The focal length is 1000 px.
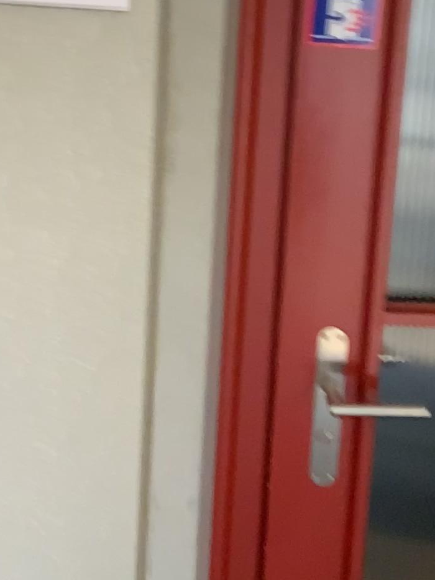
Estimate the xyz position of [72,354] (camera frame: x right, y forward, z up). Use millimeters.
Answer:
(-189, 1323, -83)

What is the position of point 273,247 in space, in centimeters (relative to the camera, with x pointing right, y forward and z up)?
(7, 135, 6)

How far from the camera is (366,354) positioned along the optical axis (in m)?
1.40

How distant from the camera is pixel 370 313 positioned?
54.0 inches

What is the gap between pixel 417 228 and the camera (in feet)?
12.7

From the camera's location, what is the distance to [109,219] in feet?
4.14

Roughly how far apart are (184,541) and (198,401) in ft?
0.65

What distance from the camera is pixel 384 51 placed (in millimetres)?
1249

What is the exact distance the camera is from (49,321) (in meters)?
1.31

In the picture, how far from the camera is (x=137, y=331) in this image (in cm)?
131

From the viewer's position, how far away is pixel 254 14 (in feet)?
4.10

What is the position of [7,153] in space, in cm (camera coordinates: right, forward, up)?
(-26, 123, 17)

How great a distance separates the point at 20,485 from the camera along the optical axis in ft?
4.52

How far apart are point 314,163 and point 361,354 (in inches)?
11.0
